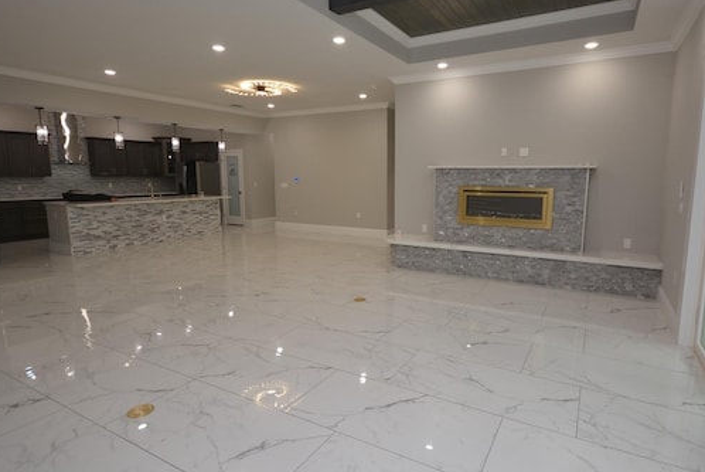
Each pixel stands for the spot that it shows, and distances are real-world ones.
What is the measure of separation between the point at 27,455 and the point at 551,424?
272 centimetres

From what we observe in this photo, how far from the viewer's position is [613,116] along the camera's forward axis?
4.22 meters

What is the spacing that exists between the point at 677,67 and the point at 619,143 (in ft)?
3.06

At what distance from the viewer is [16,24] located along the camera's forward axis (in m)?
4.03

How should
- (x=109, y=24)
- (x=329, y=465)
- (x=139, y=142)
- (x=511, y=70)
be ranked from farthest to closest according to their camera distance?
(x=139, y=142)
(x=511, y=70)
(x=109, y=24)
(x=329, y=465)

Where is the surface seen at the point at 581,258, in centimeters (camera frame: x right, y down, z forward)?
(266, 26, 417)

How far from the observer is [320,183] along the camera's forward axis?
8.74 m

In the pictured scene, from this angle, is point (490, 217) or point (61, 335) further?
point (490, 217)

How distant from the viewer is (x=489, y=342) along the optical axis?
309 cm

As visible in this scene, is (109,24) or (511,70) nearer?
(109,24)

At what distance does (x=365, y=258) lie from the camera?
20.8 ft

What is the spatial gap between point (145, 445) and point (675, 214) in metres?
4.41

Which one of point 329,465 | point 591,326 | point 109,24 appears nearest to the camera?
point 329,465

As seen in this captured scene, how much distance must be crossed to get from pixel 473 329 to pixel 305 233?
6225 millimetres

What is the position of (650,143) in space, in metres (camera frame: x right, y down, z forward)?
(3.46, -1.07, 4.04)

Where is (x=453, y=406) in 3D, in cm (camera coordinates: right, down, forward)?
(62, 102, 228)

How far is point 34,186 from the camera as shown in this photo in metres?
9.06

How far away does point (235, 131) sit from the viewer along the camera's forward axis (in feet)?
29.3

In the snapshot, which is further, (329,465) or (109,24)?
(109,24)

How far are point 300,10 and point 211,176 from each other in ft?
28.3

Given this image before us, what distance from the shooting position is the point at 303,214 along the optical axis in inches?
360

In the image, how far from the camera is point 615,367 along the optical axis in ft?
8.51

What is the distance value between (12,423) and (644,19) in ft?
18.6
